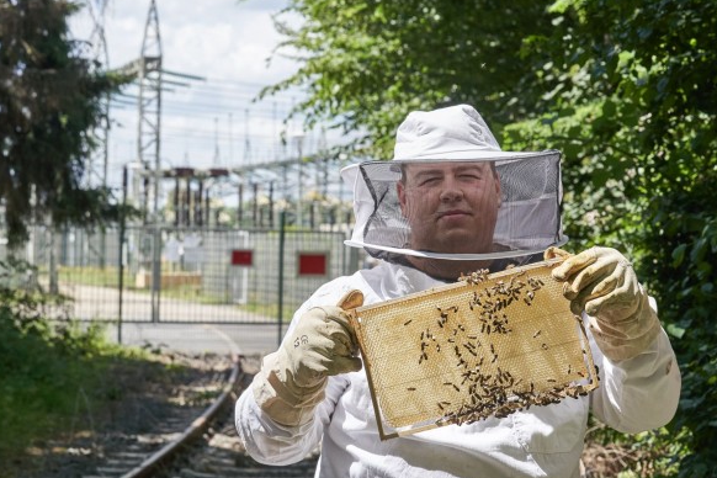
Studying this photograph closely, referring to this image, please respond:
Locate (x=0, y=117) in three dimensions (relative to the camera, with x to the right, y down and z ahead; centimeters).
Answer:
(-546, -185, 1757)

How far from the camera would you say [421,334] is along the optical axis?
9.96 feet

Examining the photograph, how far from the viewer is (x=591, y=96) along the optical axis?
910cm

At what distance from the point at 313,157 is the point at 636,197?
10.2m

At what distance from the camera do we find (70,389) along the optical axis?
1405 centimetres

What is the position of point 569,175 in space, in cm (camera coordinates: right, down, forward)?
(168, -50, 916)

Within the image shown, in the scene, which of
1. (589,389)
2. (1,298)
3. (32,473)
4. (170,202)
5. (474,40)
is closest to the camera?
(589,389)

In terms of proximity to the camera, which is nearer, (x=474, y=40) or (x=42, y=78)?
(x=474, y=40)

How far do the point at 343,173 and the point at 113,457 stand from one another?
306 inches

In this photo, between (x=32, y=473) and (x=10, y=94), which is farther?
(x=10, y=94)

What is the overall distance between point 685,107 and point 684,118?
0.66m

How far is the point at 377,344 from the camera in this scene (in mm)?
3000

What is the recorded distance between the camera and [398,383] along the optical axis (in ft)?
9.85

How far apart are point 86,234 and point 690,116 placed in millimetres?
15817

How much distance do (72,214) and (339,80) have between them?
21.1 ft

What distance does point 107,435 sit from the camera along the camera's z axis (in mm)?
11908

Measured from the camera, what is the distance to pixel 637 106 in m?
5.65

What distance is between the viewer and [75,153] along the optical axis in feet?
61.1

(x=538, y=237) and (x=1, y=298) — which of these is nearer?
(x=538, y=237)

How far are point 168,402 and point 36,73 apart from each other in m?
5.59

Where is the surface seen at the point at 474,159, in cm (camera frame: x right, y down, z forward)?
(33, -22, 324)

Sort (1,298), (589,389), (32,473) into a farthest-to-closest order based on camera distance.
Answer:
1. (1,298)
2. (32,473)
3. (589,389)

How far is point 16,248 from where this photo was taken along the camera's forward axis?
18910 mm
